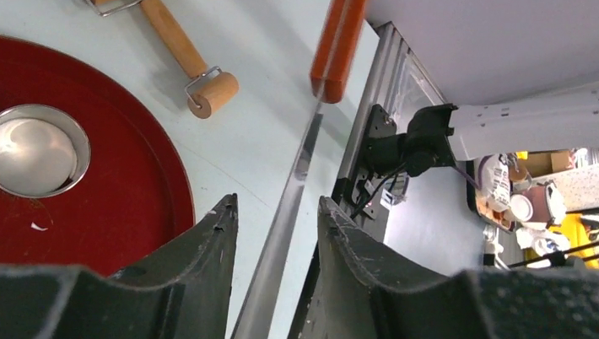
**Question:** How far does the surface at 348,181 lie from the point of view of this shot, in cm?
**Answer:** The depth is 55.9 cm.

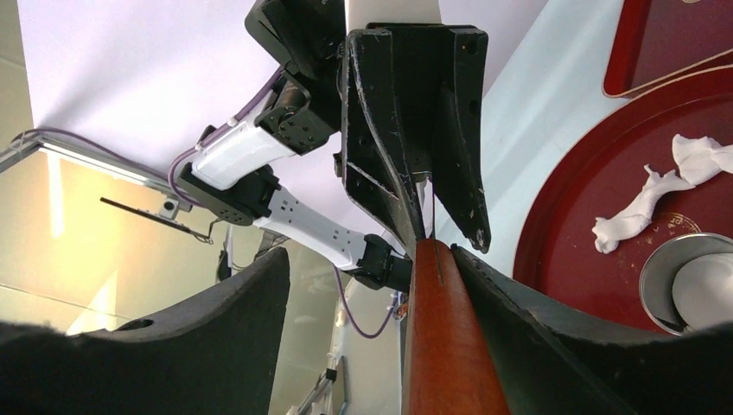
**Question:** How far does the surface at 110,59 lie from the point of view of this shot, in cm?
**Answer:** The depth is 79.6 cm.

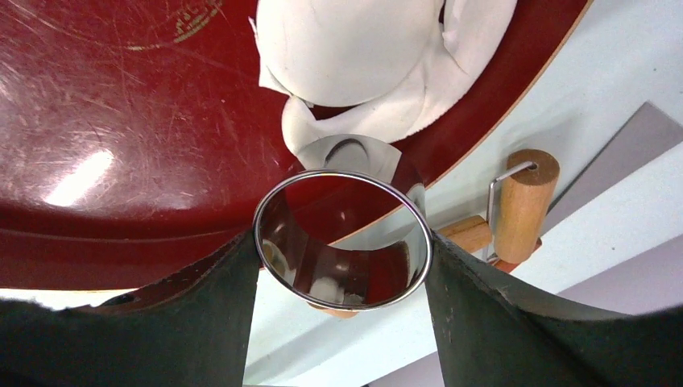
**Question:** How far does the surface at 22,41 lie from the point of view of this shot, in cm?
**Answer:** The depth is 10.5 cm.

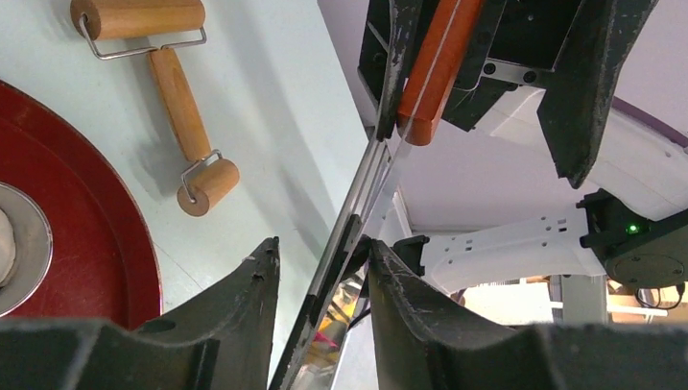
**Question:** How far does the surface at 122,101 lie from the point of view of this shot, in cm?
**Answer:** The depth is 30.6 cm.

